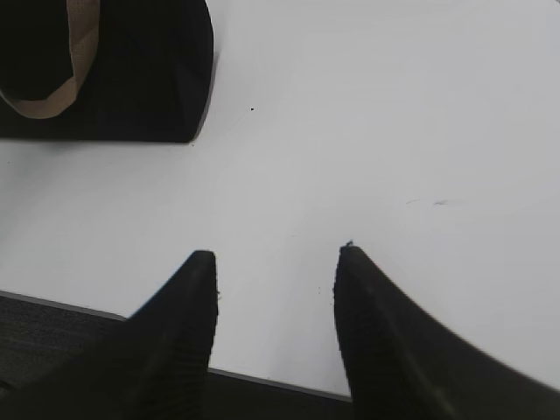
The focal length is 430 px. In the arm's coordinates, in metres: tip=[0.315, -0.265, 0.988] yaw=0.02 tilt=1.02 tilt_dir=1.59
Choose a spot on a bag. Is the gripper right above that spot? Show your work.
Bag: pixel (144, 91)
Spot straight below the gripper: (274, 408)
Gap right in the picture ~ -0.117 m
Gap up in the picture ~ 0.259 m
Picture right, in the arm's axes = (cos(yaw), sin(yaw)) = (cos(0.02), sin(0.02)) = (1.000, 0.020)
Picture up, in the arm's axes = (-sin(yaw), cos(yaw)) = (-0.020, 1.000)
Move = gap right * picture right + gap up * picture up = -0.117 * (1.000, 0.020) + 0.259 * (-0.020, 1.000) = (-0.122, 0.257) m
Goal = tip + move = (0.315, -0.265) + (-0.122, 0.257) = (0.193, -0.008) m
Length of the move = sqrt((-0.122)**2 + 0.257**2) = 0.284 m
Lined up (within 0.02 m)? 0.284 >= 0.02, so no
